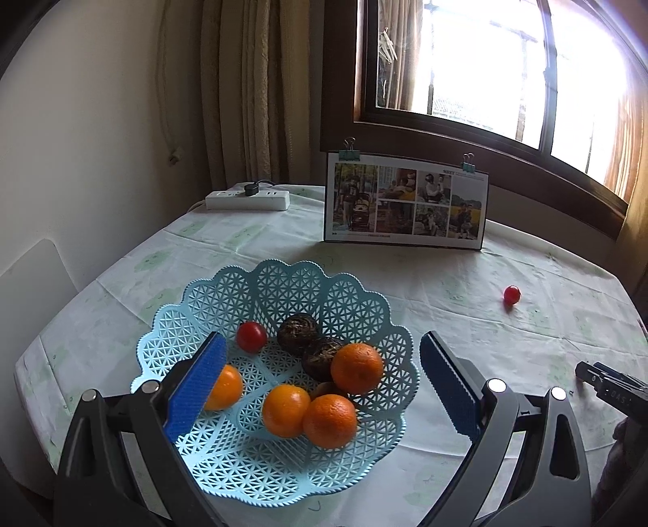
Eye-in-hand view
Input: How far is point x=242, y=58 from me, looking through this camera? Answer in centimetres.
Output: 54.1
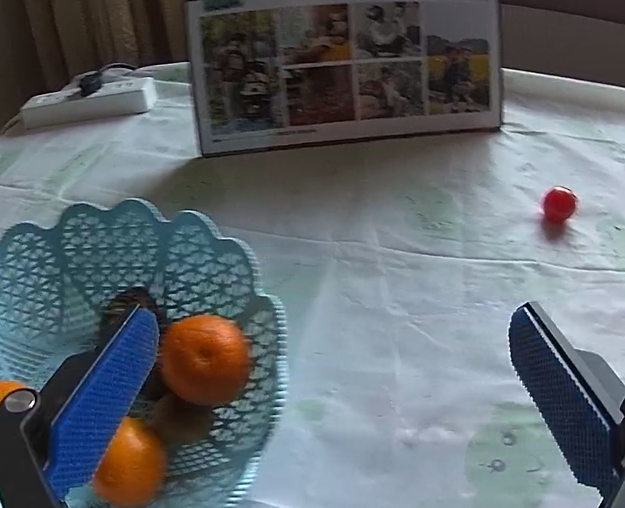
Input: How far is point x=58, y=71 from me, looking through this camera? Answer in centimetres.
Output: 73.4
